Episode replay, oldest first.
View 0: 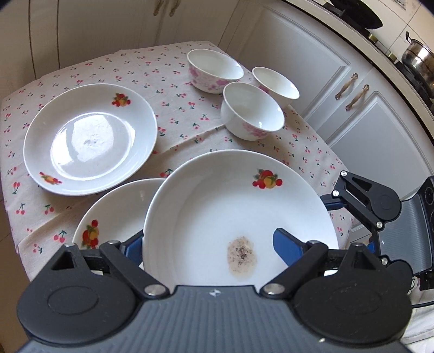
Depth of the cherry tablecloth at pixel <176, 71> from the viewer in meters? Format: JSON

{"result_m": 0.365}

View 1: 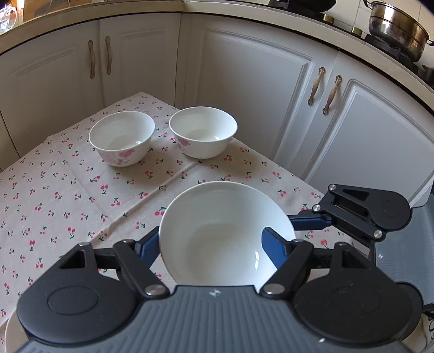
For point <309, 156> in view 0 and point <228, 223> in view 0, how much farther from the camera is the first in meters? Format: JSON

{"result_m": 0.194}

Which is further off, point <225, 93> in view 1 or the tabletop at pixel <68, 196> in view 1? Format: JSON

{"result": "point <225, 93> in view 1"}

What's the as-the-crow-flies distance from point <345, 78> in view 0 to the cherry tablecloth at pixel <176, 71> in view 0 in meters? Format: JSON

{"result_m": 0.624}

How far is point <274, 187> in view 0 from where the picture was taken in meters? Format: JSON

{"result_m": 0.195}

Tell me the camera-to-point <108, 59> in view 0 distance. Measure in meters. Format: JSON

{"result_m": 0.318}

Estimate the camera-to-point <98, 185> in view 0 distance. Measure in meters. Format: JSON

{"result_m": 0.189}

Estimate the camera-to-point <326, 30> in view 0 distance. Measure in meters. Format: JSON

{"result_m": 0.502}

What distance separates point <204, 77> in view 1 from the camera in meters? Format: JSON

{"result_m": 0.780}

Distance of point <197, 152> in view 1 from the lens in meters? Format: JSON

{"result_m": 0.310}

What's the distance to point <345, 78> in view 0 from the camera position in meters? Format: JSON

{"result_m": 0.566}

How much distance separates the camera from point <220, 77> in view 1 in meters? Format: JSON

{"result_m": 0.733}

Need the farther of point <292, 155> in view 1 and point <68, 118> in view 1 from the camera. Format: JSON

{"result": "point <292, 155> in view 1"}

